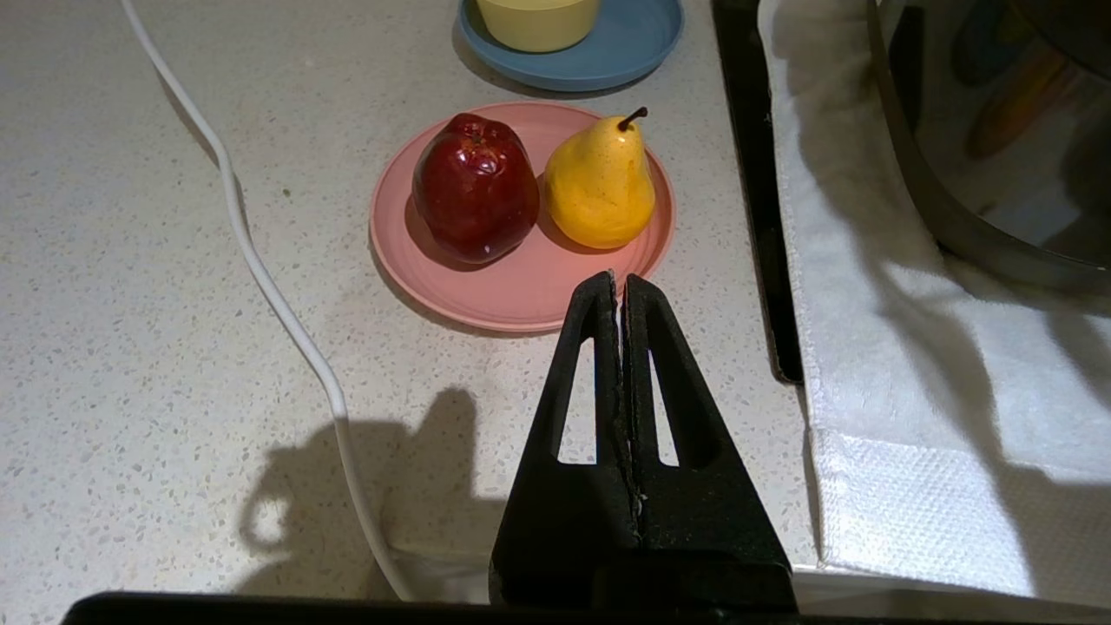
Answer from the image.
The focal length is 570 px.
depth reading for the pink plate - 35.7 cm
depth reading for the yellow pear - 33.3 cm
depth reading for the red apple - 31.5 cm
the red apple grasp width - 7.0 cm
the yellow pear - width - 6.3 cm
